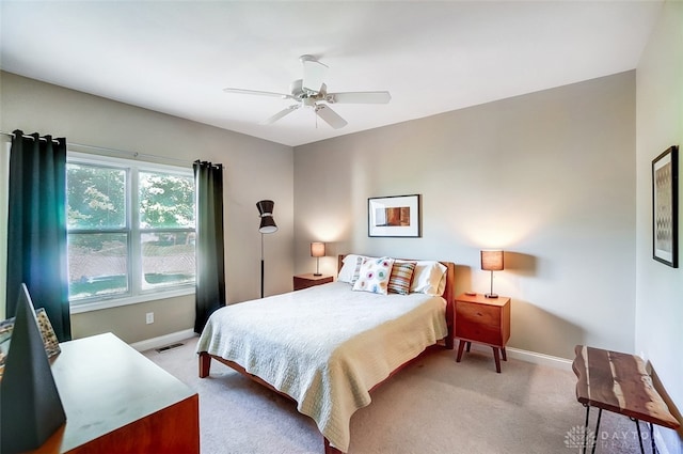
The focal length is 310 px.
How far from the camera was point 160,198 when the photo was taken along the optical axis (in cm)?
366

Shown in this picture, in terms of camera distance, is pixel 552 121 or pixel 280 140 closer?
pixel 552 121

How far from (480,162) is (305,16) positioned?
233 centimetres

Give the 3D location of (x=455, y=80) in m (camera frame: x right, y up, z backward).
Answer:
(1.02, 1.32, -2.82)

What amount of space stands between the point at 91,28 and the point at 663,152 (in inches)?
143

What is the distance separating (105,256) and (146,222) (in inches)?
20.8

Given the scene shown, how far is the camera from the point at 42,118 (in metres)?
2.80

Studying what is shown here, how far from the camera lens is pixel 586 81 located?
2.82m

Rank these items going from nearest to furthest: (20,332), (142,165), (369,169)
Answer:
(20,332) < (142,165) < (369,169)

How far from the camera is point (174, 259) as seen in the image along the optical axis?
3.78 metres

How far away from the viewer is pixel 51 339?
160 centimetres

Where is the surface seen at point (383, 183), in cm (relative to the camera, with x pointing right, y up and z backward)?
(56, 58, -416)

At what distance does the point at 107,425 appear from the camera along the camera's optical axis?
39.8 inches

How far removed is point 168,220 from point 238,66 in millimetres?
2083

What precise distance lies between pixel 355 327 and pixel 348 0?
83.2 inches

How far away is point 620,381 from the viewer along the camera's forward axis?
1661mm

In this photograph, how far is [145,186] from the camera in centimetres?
353

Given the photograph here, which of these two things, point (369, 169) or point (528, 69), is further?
point (369, 169)

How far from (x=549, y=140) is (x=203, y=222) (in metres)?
3.86

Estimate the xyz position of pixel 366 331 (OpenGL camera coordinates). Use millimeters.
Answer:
(180, -751, -2248)

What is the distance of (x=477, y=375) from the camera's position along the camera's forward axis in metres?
2.84

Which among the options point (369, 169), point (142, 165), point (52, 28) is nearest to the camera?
point (52, 28)

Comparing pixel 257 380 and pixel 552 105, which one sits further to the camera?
pixel 552 105
